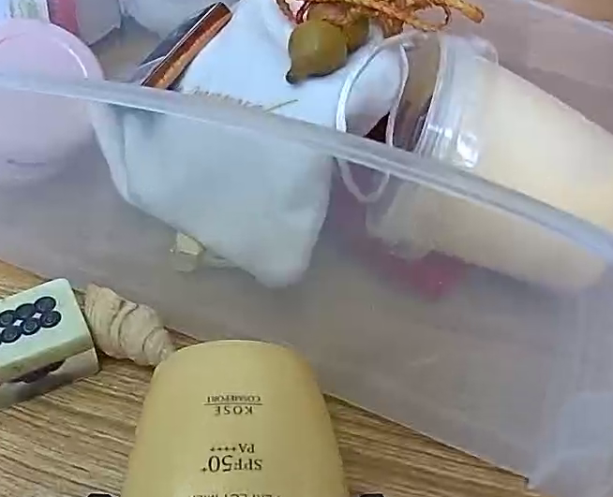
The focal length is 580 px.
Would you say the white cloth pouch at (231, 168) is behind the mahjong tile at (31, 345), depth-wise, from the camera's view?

No.

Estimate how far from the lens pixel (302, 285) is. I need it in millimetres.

Roughly 121 mm.

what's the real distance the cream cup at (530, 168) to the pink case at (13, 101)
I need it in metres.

Roughly 0.124 m.

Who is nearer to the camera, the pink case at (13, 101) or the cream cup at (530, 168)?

The pink case.

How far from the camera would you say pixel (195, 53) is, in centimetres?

Roughly 18.7 cm.

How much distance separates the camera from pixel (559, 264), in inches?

Roughly 3.5 in.

